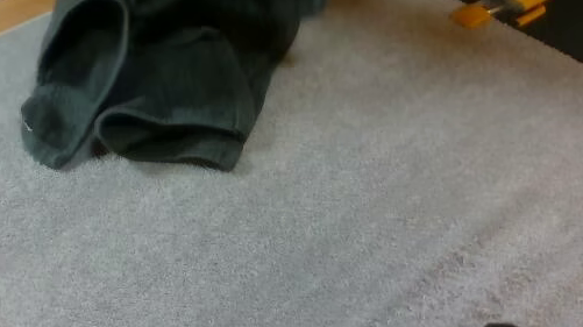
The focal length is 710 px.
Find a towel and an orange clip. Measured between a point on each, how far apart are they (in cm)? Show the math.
Towel: at (163, 70), depth ≈ 56.4 cm
Orange clip: at (504, 6), depth ≈ 71.1 cm
Offset across the image ≈ 33.8 cm
Depth offset = 71.1 - 56.4 = 14.7 cm
Total distance = √(offset across the image² + depth offset²) = √(33.8² + 14.7²) = 36.9 cm
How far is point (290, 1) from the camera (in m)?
0.60
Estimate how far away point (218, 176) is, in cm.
54.1
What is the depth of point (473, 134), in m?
0.58
